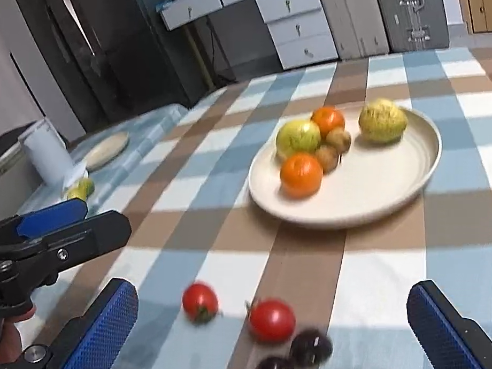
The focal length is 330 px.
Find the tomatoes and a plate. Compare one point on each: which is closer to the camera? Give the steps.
Tomatoes: at (271, 320), depth ≈ 23.3 cm
Plate: at (386, 179), depth ≈ 34.6 cm
Comparison: 23.3 < 34.6
Closer: tomatoes
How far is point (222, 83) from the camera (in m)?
2.717
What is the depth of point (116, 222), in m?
0.234
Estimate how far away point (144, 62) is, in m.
2.415
